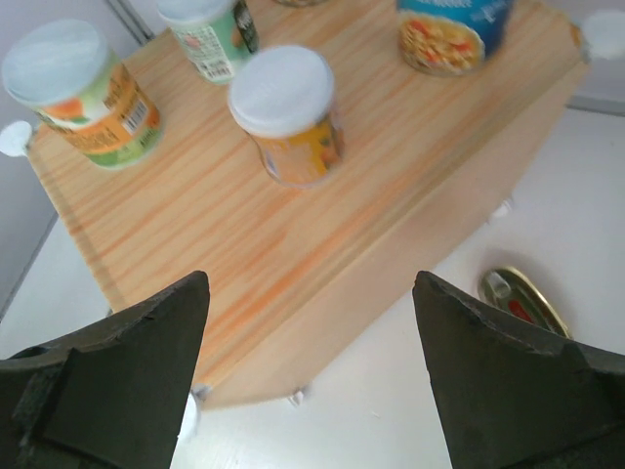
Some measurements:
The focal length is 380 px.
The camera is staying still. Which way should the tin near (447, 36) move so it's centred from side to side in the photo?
left
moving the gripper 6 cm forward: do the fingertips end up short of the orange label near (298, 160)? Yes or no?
Yes.
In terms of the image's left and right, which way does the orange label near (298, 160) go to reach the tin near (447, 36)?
right
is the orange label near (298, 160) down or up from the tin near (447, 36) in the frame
down
